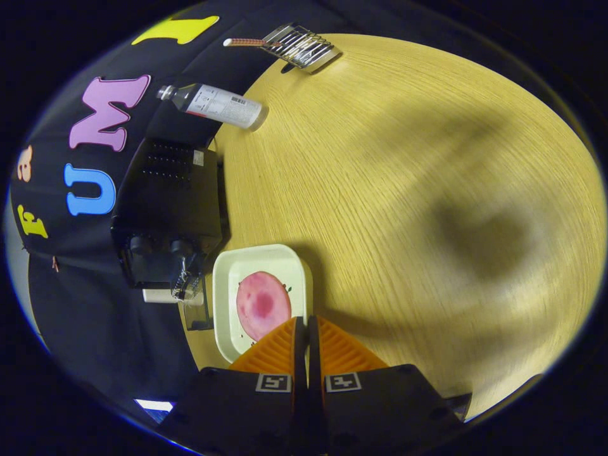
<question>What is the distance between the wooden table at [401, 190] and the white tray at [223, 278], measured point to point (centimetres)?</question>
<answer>20.4 centimetres</answer>
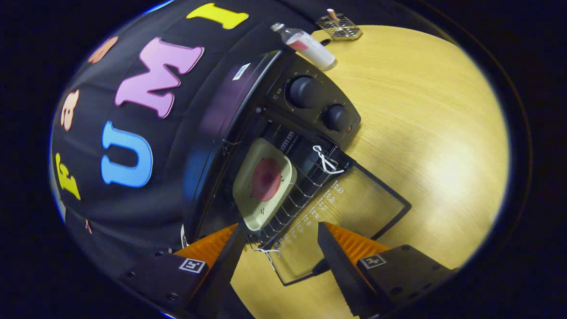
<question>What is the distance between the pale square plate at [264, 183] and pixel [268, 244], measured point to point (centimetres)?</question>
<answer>13.1 centimetres</answer>
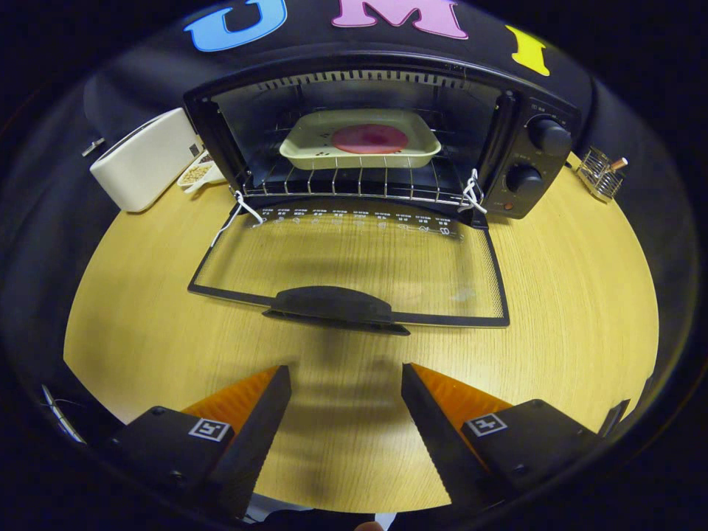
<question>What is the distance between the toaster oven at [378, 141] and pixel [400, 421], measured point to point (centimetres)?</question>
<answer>29.7 centimetres</answer>
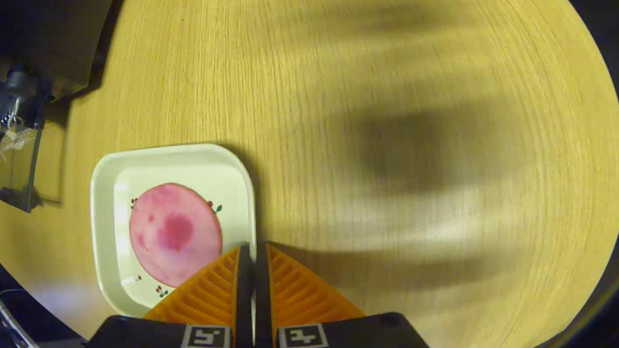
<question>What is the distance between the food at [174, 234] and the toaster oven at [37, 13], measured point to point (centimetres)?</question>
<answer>25.5 centimetres</answer>
